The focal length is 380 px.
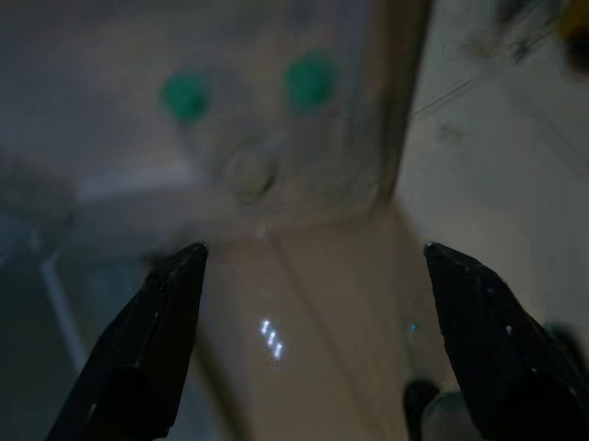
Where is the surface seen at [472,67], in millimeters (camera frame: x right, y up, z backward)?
(368, 318, -776)

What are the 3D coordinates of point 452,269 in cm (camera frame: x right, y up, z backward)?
(4.0, -1.3, -9.6)

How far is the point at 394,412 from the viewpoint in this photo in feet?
2.105

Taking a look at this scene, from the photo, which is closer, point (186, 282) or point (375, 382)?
point (186, 282)

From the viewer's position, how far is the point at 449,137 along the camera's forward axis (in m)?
0.737

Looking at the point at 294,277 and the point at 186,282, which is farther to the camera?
the point at 294,277

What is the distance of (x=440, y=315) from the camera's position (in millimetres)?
106

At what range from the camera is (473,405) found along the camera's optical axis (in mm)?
83

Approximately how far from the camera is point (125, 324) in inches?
2.95

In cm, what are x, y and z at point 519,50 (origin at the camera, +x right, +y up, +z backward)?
(46.8, 35.6, -78.0)

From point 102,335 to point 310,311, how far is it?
0.653 meters

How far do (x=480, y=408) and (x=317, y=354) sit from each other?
641 mm

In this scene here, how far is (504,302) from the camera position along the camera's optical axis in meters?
0.078

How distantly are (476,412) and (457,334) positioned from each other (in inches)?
0.69

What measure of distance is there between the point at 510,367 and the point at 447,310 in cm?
3.0

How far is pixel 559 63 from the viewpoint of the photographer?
0.770 m

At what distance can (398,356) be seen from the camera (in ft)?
2.166

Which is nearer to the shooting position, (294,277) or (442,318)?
(442,318)

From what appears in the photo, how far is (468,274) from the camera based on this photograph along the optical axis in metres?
0.087

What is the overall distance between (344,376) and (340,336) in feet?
0.225

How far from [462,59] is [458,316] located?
33.05 inches
